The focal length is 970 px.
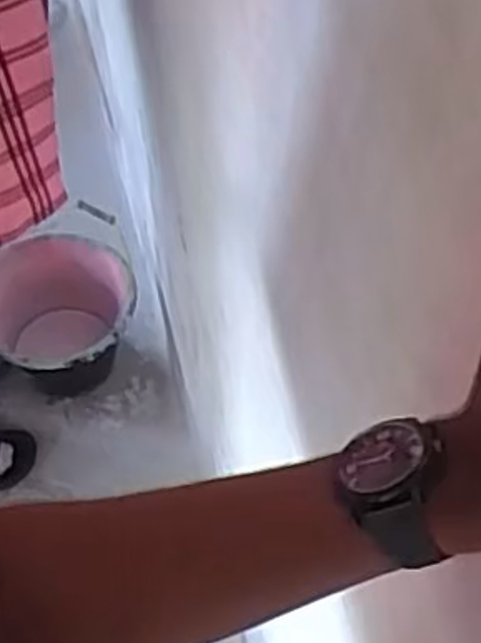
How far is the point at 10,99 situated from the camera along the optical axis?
738 mm

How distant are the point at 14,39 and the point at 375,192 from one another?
271 millimetres

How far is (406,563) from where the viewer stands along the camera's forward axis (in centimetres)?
40.9

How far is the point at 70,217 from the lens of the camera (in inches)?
68.03

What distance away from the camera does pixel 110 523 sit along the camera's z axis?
443mm

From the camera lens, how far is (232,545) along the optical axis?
421 mm

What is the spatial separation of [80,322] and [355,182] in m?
1.31

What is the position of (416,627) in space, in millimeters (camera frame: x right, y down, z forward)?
(113, 195, 599)

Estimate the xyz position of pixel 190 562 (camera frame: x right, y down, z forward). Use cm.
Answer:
(-2.2, 10.8, 42.3)

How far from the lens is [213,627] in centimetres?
43.2

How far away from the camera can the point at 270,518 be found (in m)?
0.42

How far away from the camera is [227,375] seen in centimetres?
129.9

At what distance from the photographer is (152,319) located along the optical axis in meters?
1.92

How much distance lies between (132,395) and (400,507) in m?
1.46

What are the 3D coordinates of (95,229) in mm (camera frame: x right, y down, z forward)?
(-255, -157, 1732)
